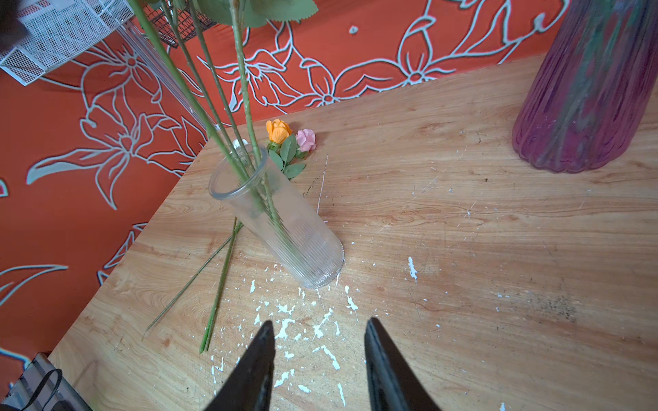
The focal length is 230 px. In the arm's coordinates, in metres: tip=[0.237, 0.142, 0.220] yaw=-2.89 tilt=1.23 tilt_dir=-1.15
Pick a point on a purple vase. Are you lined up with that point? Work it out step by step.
Purple vase: at (581, 113)
Going straight down, the gripper lands at: (404, 381)
Offset right in the image ≈ 0.241 m
Offset up in the image ≈ 0.195 m
Image right, in the arm's axes = (cos(yaw), sin(yaw)) = (cos(-2.89), sin(-2.89)) = (-0.969, -0.249)
Image up, in the arm's axes = (-sin(yaw), cos(yaw)) = (0.249, -0.969)
Move = offset right × image right + offset up × image up = 0.241 × (-0.969, -0.249) + 0.195 × (0.249, -0.969) = (-0.185, -0.249) m
Target = tip + move = (0.237, 0.142) + (-0.185, -0.249) = (0.052, -0.107) m
Length of the move = √((-0.185)² + (-0.249)²) = 0.310 m
Lined up (within 0.02 m)? 0.310 ≥ 0.02, so no
